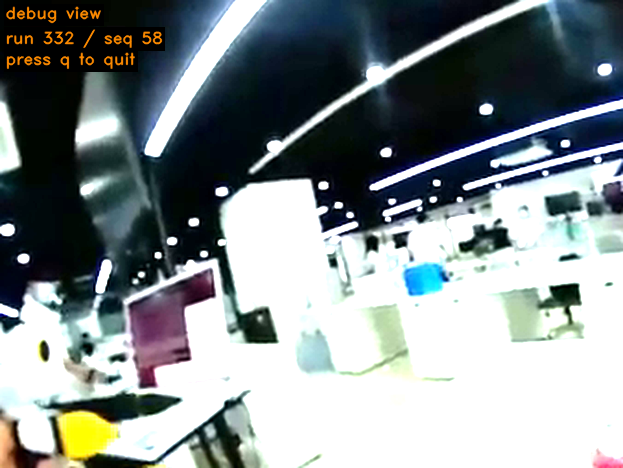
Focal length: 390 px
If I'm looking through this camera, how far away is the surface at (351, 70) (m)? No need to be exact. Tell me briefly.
It's about 3.3 meters away.

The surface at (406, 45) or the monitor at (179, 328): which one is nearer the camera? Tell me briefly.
The nearer one is the monitor at (179, 328).

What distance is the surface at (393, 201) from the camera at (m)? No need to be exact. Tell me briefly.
Looks like 5.4 meters.

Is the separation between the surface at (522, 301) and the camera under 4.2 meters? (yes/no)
yes

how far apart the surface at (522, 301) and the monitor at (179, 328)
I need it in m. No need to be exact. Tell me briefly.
2.9 meters or so.

